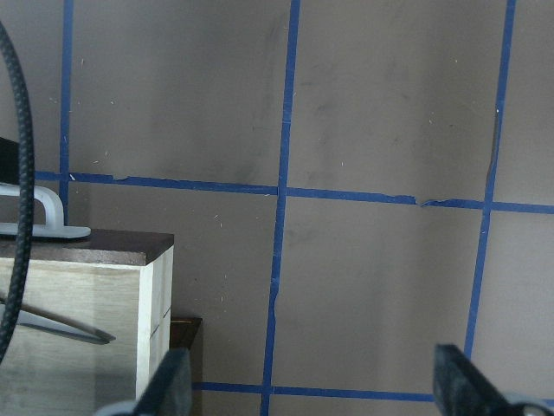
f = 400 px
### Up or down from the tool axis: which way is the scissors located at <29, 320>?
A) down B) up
A) down

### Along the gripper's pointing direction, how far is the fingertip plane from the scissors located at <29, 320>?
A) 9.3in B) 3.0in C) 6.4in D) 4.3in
C) 6.4in

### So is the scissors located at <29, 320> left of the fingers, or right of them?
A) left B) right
A) left

